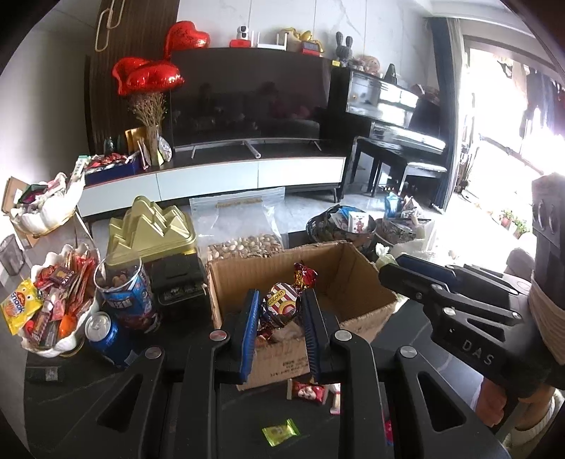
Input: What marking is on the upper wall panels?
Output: grey marble-like veins
Input: Which has more distance from the camera: the point at pixel x=282, y=304 or the point at pixel x=123, y=293?
Output: The point at pixel x=123, y=293
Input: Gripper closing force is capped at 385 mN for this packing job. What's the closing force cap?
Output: 385 mN
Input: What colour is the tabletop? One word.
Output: Black
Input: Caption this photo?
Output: A black gripper holds a shiny wrapped item over an open cardboard box in a living room.
Input: How much distance separates the camera from the open cardboard box at pixel x=356, y=282?
Output: 34.3cm
